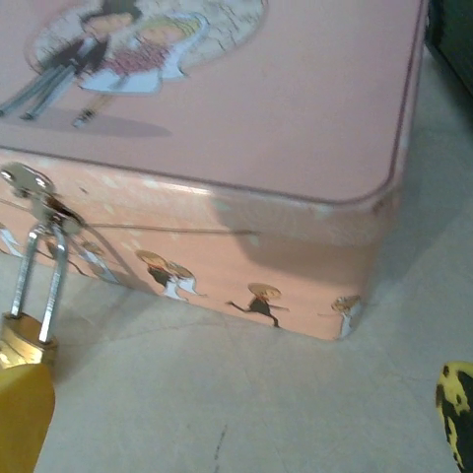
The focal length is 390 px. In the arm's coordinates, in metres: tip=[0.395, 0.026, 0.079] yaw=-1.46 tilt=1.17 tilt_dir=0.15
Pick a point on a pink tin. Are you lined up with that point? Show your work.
Pink tin: at (252, 148)
Spot straight below the gripper: (260, 448)
Gap right in the image: about 0.006 m (measured parallel to the ground, though from here the point appears left of the landing spot)
Gap up in the image: about 0.063 m
Image right, in the arm's axes = (cos(yaw), sin(yaw)) = (cos(-1.46), sin(-1.46)) = (0.111, -0.994)
Image up, in the arm's axes = (-sin(yaw), cos(yaw)) = (0.994, 0.111)
Move = gap right * image right + gap up * image up = 0.006 * (0.111, -0.994) + 0.063 * (0.994, 0.111) = (0.063, 0.001) m
New position = tip + move = (0.395, 0.026) + (0.063, 0.001) = (0.458, 0.027) m
Distance to move = sqrt(0.063^2 + 0.001^2) = 0.063 m
Lined up (within 0.02 m)? 0.063 >= 0.02, so no
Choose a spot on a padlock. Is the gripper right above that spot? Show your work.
Padlock: at (21, 343)
Spot straight below the gripper: (260, 448)
Gap right in the image: about -0.094 m
Gap up in the image: about 0.035 m
Image right, in the arm's axes = (cos(yaw), sin(yaw)) = (cos(-1.46), sin(-1.46)) = (0.111, -0.994)
Image up, in the arm's axes = (-sin(yaw), cos(yaw)) = (0.994, 0.111)
Move = gap right * image right + gap up * image up = -0.094 * (0.111, -0.994) + 0.035 * (0.994, 0.111) = (0.024, 0.097) m
New position = tip + move = (0.395, 0.026) + (0.024, 0.097) = (0.419, 0.123) m
Distance to move = sqrt(0.024^2 + 0.097^2) = 0.100 m
Lined up (within 0.02 m)? 0.100 >= 0.02, so no
